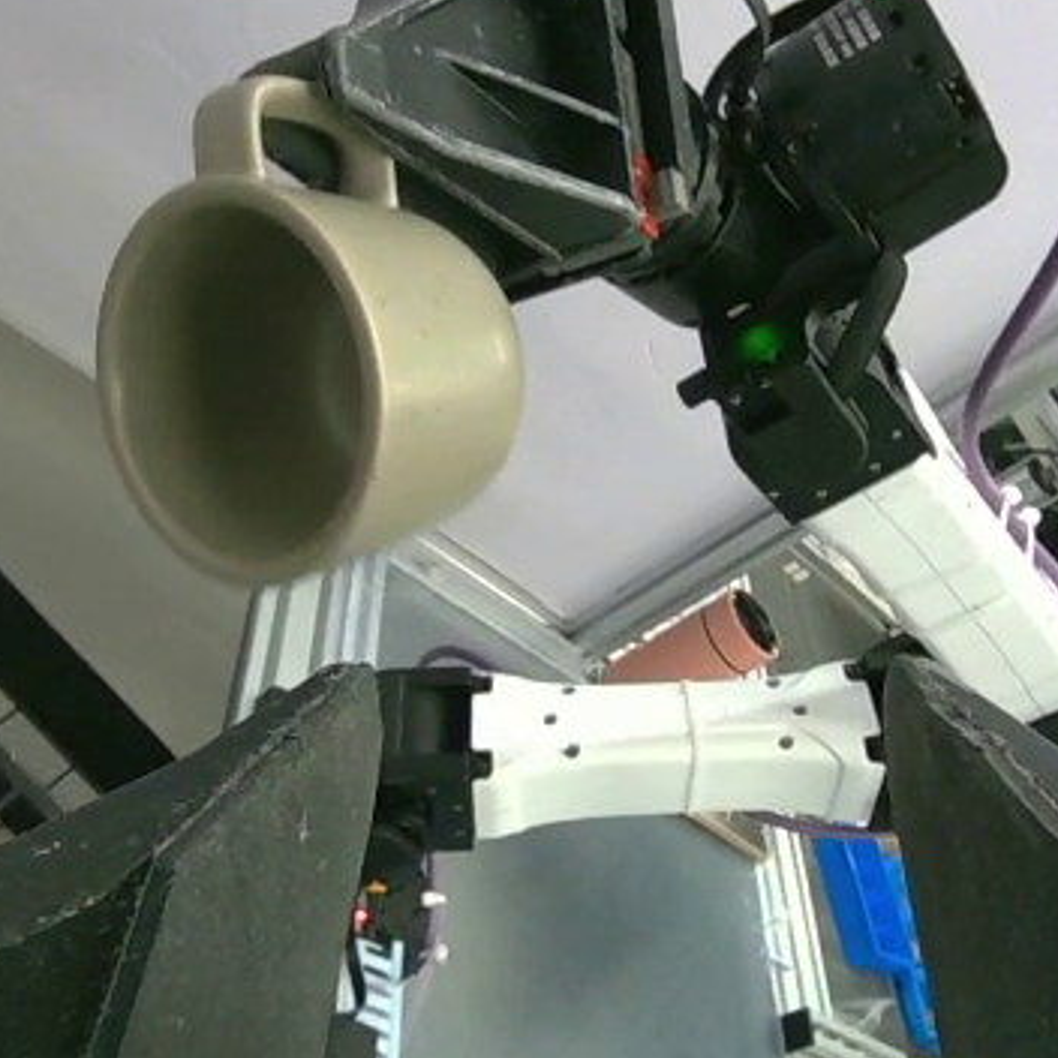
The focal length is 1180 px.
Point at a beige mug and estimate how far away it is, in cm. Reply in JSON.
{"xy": [308, 350], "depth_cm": 22.4}
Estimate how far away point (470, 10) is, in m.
0.241
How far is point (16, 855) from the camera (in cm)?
8.8
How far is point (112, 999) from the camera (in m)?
0.076
